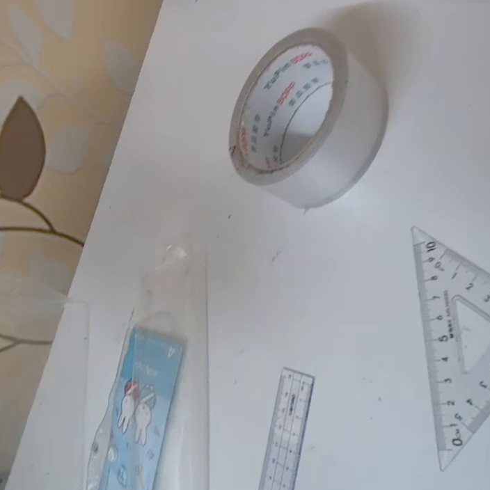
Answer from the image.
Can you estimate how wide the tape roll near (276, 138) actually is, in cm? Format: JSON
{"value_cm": 10.0}

